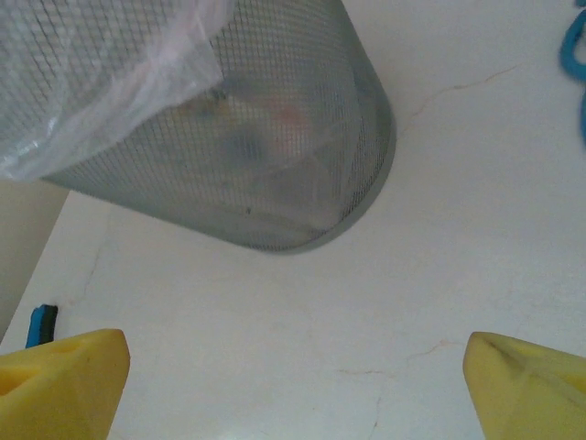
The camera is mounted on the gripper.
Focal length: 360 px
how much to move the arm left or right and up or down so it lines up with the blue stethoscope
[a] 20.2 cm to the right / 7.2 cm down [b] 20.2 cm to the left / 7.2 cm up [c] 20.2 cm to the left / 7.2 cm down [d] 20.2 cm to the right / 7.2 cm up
[d] 20.2 cm to the right / 7.2 cm up
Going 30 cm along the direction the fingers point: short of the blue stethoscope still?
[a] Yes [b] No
[b] No
